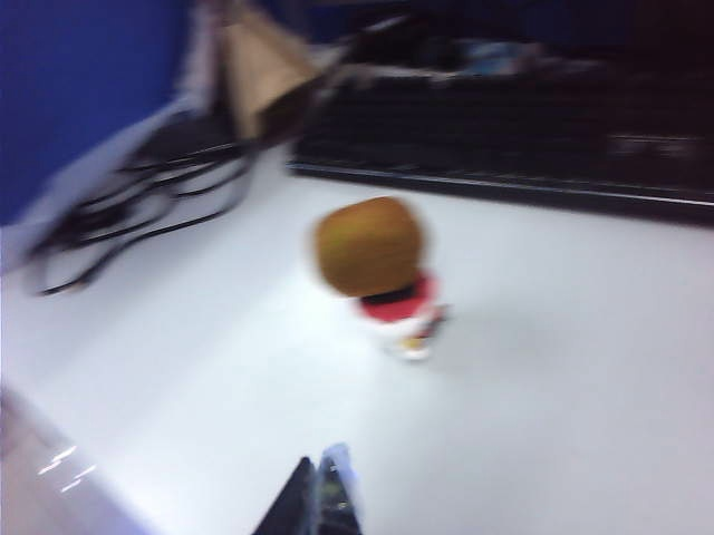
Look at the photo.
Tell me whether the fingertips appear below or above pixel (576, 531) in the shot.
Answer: Above
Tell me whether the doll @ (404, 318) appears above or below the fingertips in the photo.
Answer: Above
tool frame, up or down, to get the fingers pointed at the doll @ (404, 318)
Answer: Down
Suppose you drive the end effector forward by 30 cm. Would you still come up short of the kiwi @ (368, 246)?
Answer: Nope
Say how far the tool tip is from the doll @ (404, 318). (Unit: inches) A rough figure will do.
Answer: Approximately 8 in
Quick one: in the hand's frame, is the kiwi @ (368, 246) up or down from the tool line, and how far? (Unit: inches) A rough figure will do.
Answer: Down: 2 in
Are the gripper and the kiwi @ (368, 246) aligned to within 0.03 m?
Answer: Nope
